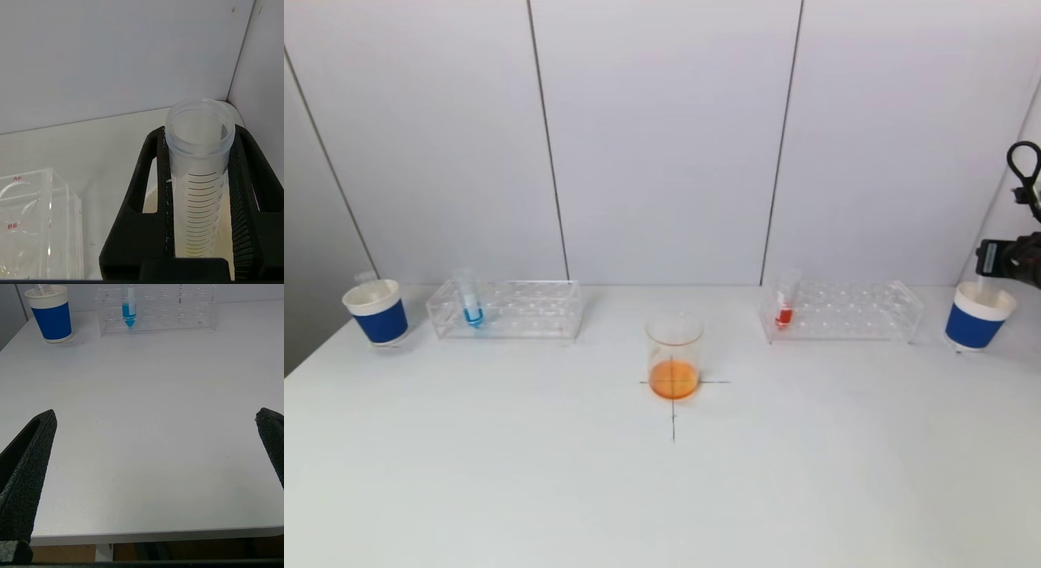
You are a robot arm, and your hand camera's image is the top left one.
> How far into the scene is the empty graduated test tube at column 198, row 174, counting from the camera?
4.4 in
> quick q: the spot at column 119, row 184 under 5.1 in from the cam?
No
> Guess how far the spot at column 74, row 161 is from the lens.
11.7 in
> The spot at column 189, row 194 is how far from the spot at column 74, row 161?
7.9 in
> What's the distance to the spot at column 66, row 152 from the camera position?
12.0 in
